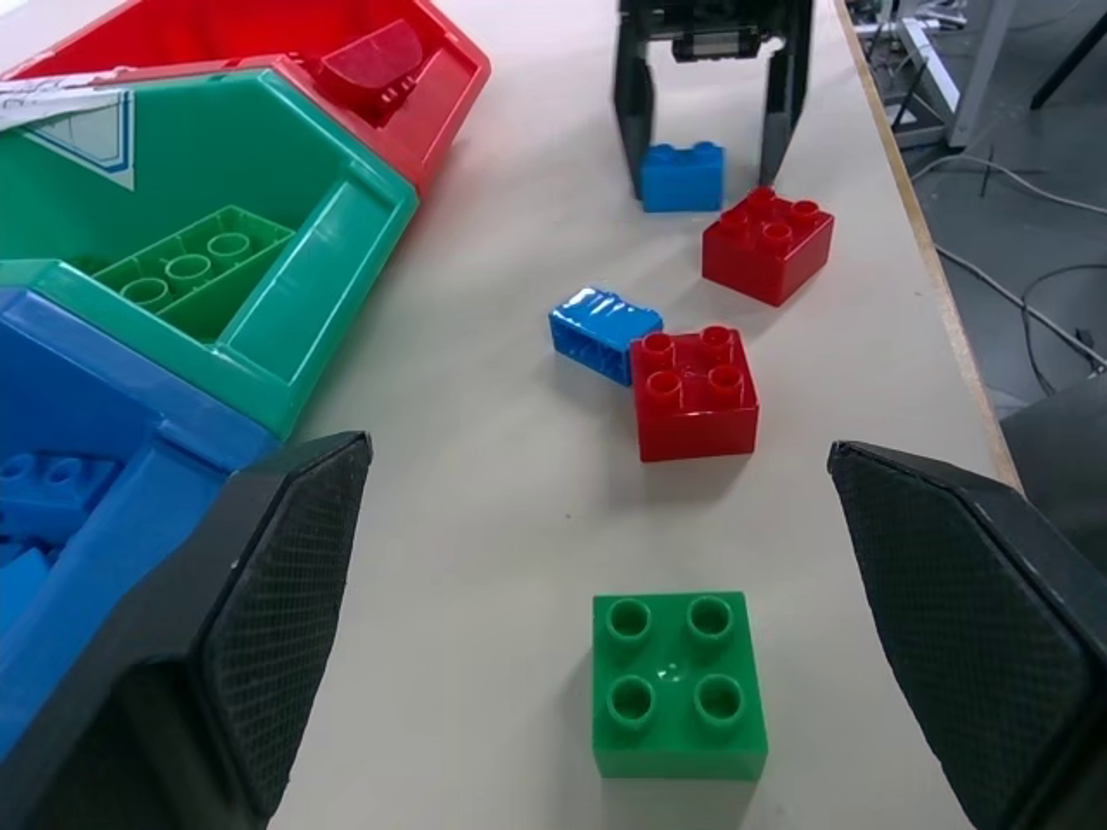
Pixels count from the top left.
If an ultrasonic sensor beside the lens pinged both, which echo would return last: the green brick seen at [678, 713] or the small blue block seen at [594, 327]?
the small blue block
With y measured upward from the image's bottom edge, is the y of the small red studded plastic brick seen at [697, 407] less than the y of the green brick seen at [678, 713]?
no
